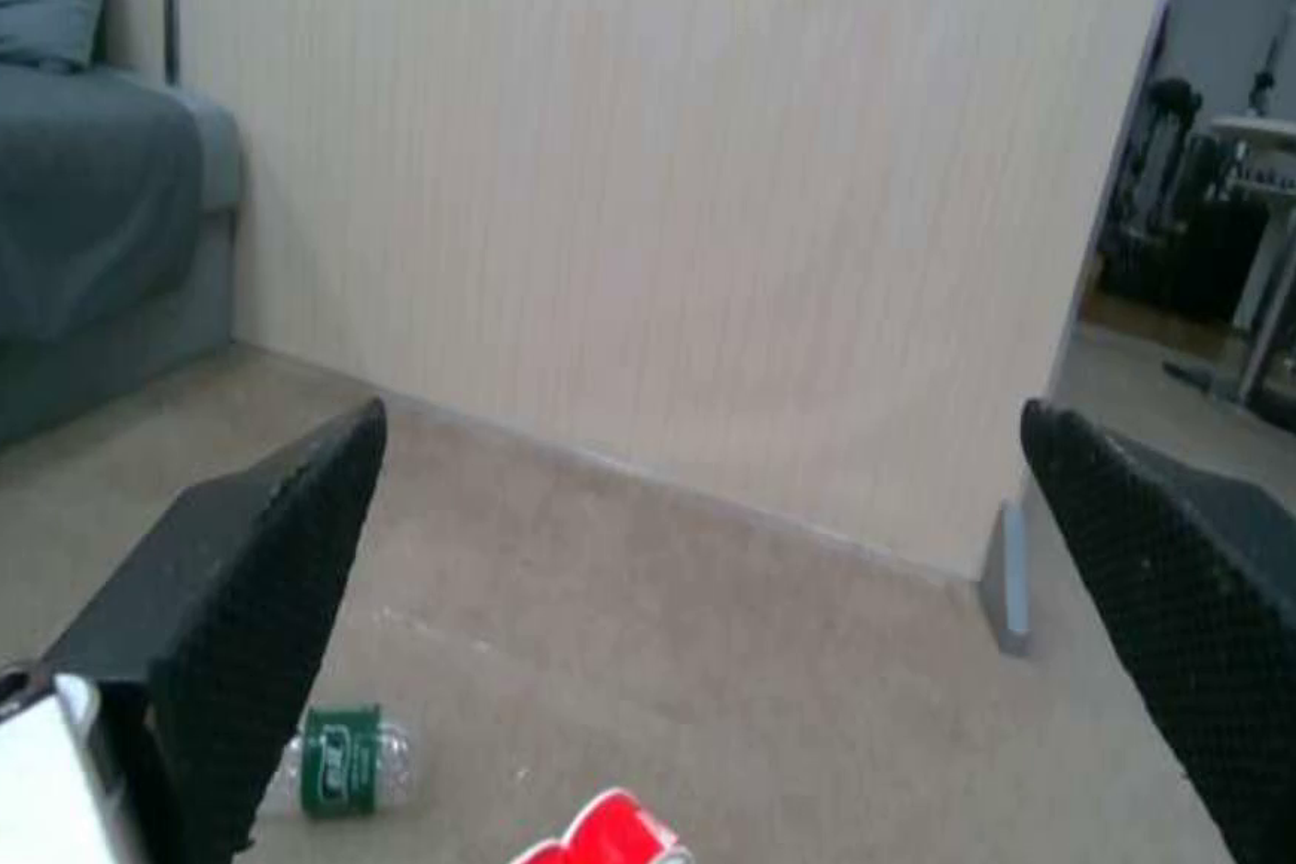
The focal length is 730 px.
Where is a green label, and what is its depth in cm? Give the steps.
Location: (341, 735)
Edges: (303, 759), (377, 762)
Size in the image = √((377 − 303)² + (762 − 759)²) = 74 px
Actual size ≈ 5.3 cm
Depth = focal length × actual size / size in the image = 730 × 5.3 / 74 = 52.3 cm
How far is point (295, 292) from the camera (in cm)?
119.7
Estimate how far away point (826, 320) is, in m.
1.058
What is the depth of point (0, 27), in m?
0.928
